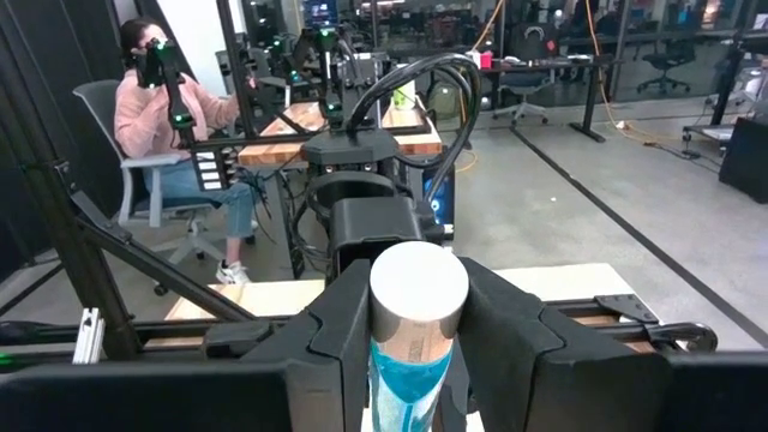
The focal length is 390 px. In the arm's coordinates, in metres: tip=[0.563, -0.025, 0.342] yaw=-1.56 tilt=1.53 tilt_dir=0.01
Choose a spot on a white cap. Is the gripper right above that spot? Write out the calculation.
White cap: pixel (418, 292)
Spot straight below the gripper: (419, 277)
Offset right in the picture ≈ -0.002 m
Offset up in the picture ≈ -0.016 m
Picture right, in the arm's axes = (cos(yaw), sin(yaw)) = (cos(-1.56), sin(-1.56)) = (0.011, -1.000)
Picture up, in the arm's axes = (-sin(yaw), cos(yaw)) = (1.000, 0.011)
Move = offset right · picture right + offset up · picture up = -0.002 · (0.011, -1.000) + (-0.016) · (1.000, 0.011) = (-0.016, 0.002) m
Target = tip + move = (0.563, -0.025) + (-0.016, 0.002) = (0.547, -0.023) m
Length of the move = √((-0.016)² + 0.002²) = 0.016 m
Lined up (within 0.02 m)? 0.016 < 0.02, so yes
